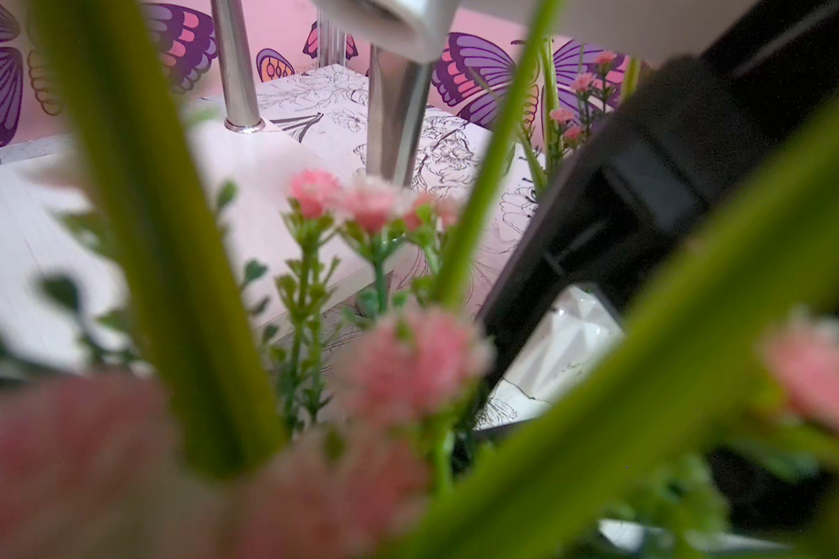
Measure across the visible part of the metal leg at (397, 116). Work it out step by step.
Actual size ≈ 2.7 cm
Opposite edges: (368, 111), (422, 121)
Size in pixels = √((422 − 368)² + (121 − 111)²) = 55 px
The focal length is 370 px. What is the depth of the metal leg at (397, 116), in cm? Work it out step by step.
Depth = focal length × actual size ÷ size in pixels = 370 × 2.7 ÷ 55 = 18.2 cm
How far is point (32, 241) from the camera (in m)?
0.18
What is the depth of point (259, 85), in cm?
51.2
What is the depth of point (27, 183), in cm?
21.2
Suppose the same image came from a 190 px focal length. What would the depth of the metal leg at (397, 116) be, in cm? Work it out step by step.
Depth = focal length × actual size ÷ size in pixels = 190 × 2.7 ÷ 55 = 9.3 cm
